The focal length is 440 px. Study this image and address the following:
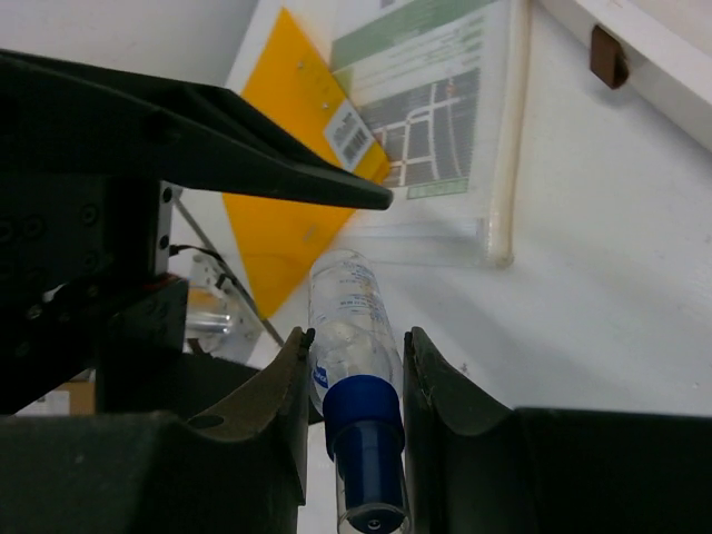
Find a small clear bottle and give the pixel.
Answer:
(355, 323)

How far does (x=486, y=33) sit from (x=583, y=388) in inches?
10.94

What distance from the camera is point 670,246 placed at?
24.4 centimetres

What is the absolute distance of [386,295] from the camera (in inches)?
14.93

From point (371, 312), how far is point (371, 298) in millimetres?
12

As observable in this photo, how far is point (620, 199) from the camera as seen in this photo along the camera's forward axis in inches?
10.44

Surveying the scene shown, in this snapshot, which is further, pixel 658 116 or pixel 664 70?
pixel 658 116

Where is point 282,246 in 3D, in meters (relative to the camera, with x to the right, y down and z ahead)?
(-0.089, -0.026, 0.489)

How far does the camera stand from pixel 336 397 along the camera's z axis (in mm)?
114

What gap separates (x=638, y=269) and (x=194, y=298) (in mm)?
447

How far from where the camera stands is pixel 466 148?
13.60 inches

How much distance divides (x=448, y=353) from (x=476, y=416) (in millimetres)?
259

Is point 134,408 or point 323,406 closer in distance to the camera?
point 323,406

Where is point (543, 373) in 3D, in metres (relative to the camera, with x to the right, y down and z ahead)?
(0.117, 0.066, 0.280)

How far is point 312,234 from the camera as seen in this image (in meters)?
0.454

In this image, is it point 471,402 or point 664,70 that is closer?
point 471,402

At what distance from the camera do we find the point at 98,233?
0.472ft

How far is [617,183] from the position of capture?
0.268 m
